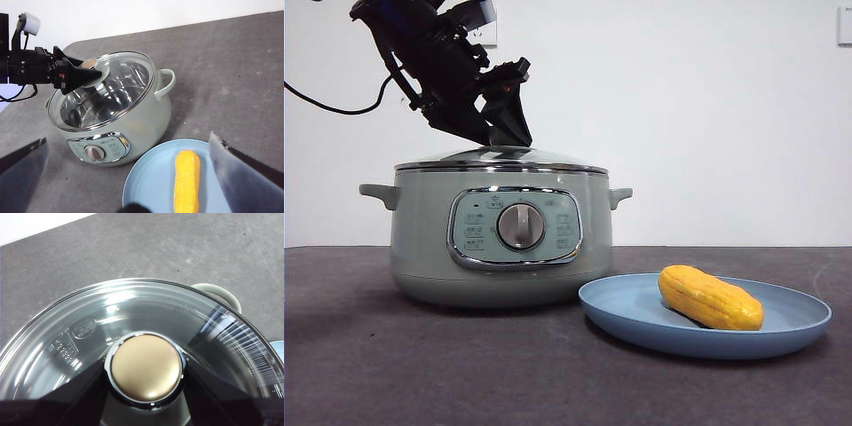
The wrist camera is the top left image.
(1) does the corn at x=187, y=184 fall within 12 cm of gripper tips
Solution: no
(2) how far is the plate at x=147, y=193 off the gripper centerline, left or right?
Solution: right 3.0 cm
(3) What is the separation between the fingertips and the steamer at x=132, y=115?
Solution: 26.9 cm
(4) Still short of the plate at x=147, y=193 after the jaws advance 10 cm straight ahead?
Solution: yes
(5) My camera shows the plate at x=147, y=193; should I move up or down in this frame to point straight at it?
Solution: down
